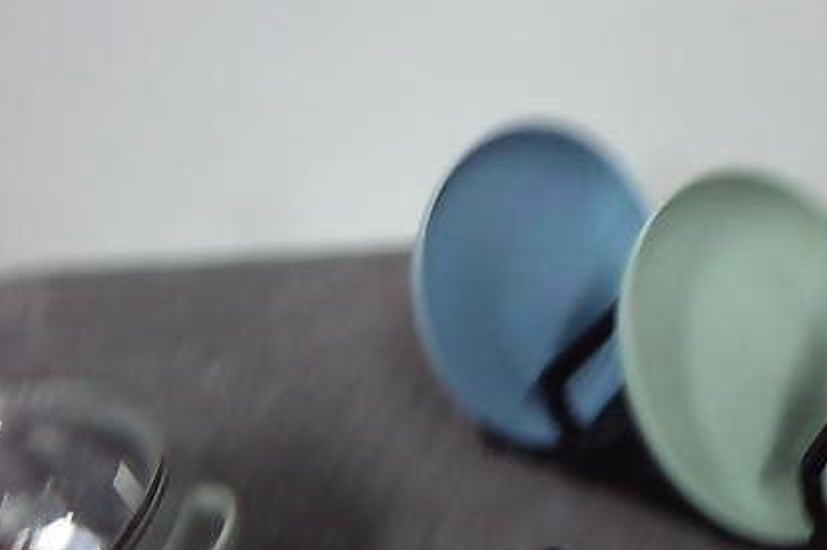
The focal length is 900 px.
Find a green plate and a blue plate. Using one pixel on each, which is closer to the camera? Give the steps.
Green plate: pixel (754, 299), depth ≈ 50.0 cm
Blue plate: pixel (533, 224), depth ≈ 56.5 cm
Comparison: 50.0 < 56.5
Answer: green plate
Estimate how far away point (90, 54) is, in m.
0.849
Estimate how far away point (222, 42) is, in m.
0.803
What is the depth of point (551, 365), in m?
0.533
